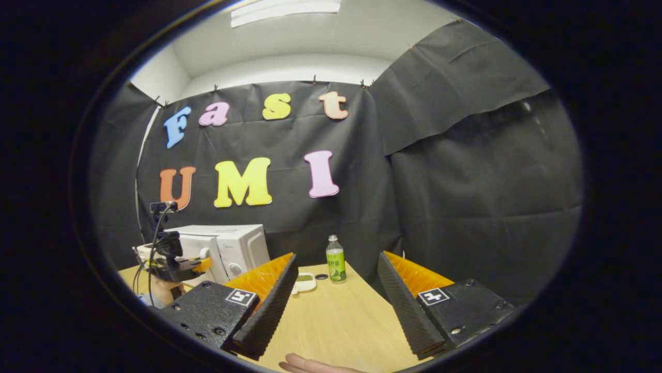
**Question:** What's the distance from my viewpoint to the spot at pixel <244, 95>?
**Answer:** About 925 millimeters.

**Question:** Depth-wise, the spot at pixel <438, 116> or the spot at pixel <244, 95>: which comes first?
**Answer:** The spot at pixel <438, 116>.

**Question:** camera to the spot at pixel <215, 181> distance pls
**Answer:** About 811 millimeters.

**Question:** distance camera the spot at pixel <250, 220>
**Answer:** About 820 millimeters.

**Question:** Let me know the depth of the spot at pixel <336, 192>.
**Answer:** About 933 millimeters.

**Question:** how far the spot at pixel <199, 142> from the spot at pixel <244, 95>
**Answer:** About 513 millimeters.

**Question:** Depth of the spot at pixel <199, 142> from the viewer?
**Answer:** About 796 millimeters.

